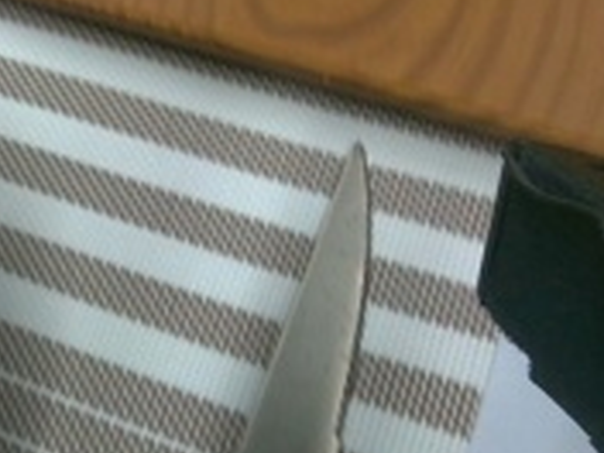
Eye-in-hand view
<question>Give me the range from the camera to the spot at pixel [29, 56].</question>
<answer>19.5 cm</answer>
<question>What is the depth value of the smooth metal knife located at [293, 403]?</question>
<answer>17.0 cm</answer>
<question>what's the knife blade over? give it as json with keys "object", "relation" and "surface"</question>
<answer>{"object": "knife blade", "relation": "on", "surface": "striped woven mat"}</answer>
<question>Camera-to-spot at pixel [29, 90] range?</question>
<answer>19.2 cm</answer>
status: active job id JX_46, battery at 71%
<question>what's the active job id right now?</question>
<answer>the active job id is JX_46.</answer>
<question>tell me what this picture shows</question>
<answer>a pointed metal knife blade over a white and brown striped woven mat, with a wooden surface along the top and a dark piece at the right edge.</answer>
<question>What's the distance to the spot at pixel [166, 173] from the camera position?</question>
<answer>18.7 cm</answer>
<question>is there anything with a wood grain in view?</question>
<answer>yes, along the top</answer>
